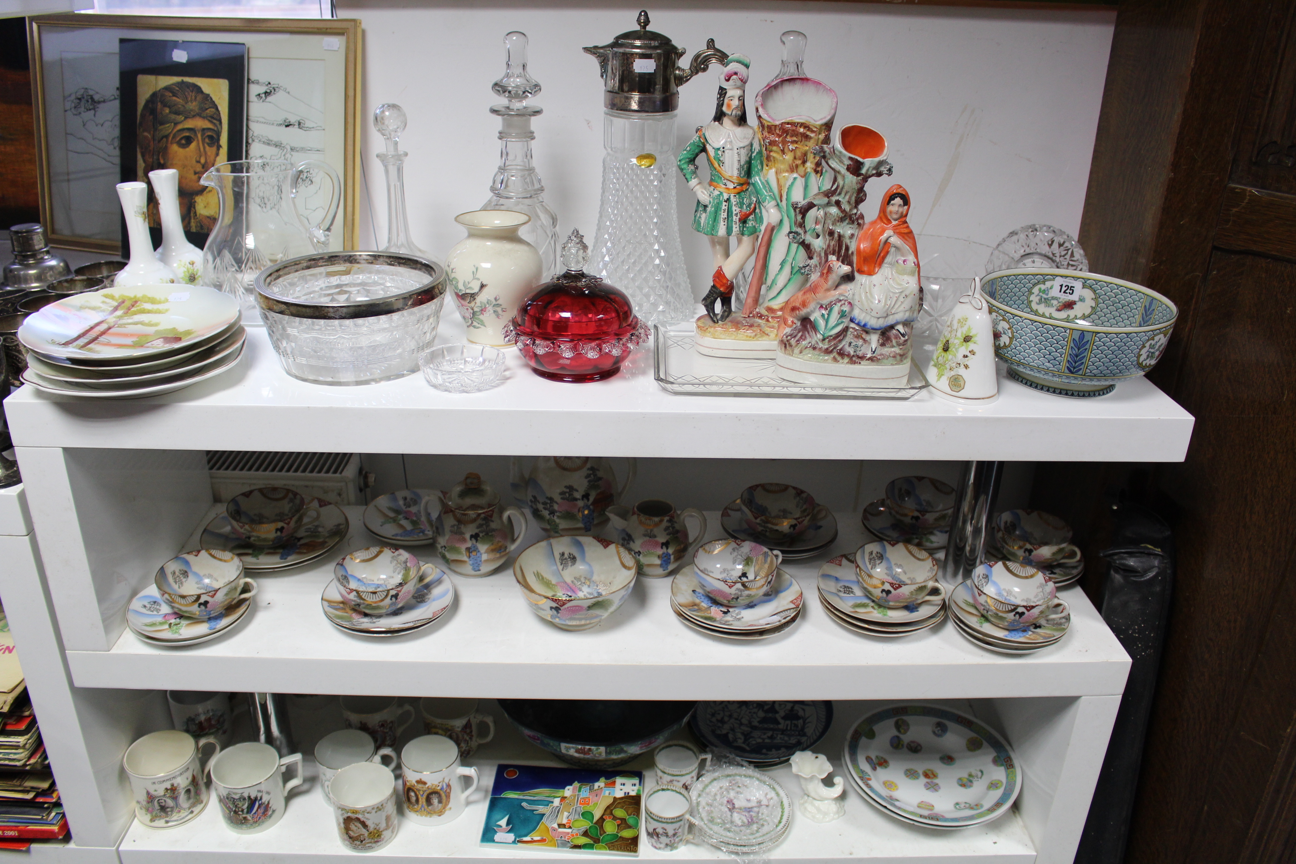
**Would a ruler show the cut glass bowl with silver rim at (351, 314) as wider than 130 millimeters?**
Yes.

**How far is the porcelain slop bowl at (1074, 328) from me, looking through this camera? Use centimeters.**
That's 114.0 centimeters.

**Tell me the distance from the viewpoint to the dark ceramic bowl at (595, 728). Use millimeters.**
Estimated at 1465 millimeters.

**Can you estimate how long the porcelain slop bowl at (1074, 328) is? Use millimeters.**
Approximately 170 millimeters.

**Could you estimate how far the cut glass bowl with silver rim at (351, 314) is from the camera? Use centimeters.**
Maybe 115.7 centimeters.

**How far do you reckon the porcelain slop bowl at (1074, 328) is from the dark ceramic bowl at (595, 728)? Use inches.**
Straight line: 28.3 inches.

